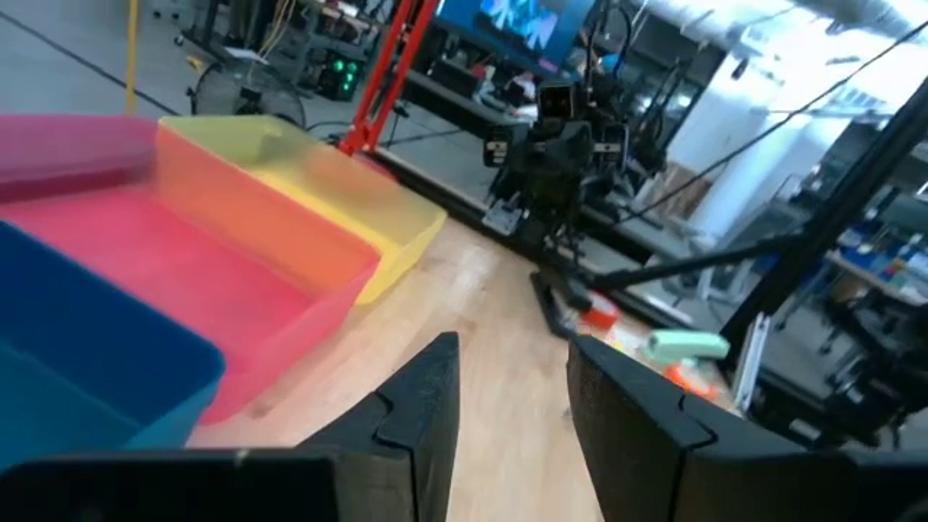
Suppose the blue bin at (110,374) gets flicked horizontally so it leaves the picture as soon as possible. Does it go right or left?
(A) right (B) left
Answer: B
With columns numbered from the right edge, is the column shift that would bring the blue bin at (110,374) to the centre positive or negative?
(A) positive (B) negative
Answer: B
